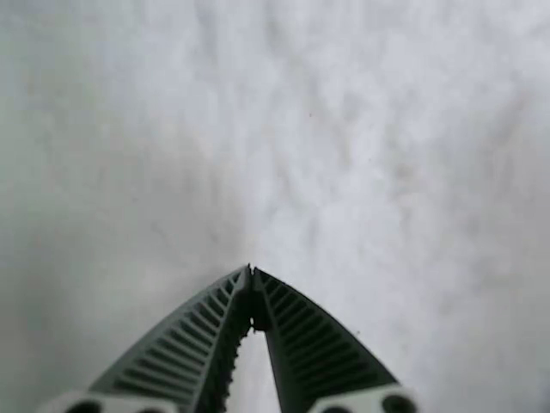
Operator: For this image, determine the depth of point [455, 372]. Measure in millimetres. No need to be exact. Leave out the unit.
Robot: 138
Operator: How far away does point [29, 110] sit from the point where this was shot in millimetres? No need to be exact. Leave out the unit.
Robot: 135
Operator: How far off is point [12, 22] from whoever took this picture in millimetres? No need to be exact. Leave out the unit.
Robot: 130
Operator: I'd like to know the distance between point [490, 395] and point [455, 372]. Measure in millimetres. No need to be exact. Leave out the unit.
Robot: 15
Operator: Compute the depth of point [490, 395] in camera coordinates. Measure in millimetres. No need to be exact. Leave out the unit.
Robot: 139
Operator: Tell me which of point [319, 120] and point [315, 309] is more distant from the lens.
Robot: point [319, 120]
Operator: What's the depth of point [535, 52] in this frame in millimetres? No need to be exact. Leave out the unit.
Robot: 116
